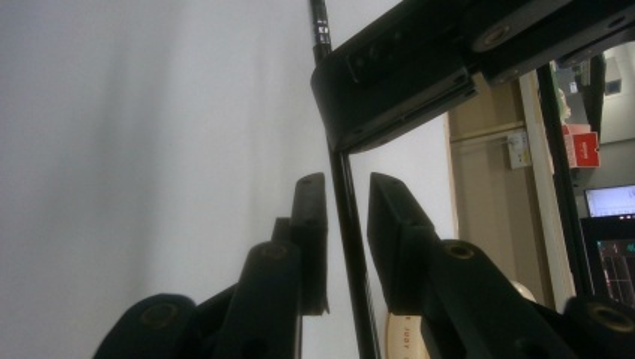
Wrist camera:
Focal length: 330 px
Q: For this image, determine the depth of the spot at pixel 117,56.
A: 12.4 cm
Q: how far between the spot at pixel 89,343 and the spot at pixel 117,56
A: 10.4 cm
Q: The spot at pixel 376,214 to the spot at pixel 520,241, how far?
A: 146.9 cm
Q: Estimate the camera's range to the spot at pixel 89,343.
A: 10.8 cm
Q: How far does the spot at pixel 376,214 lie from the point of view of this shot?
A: 9.0 cm
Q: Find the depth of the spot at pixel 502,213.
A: 134.8 cm
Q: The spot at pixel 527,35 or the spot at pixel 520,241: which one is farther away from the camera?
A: the spot at pixel 520,241
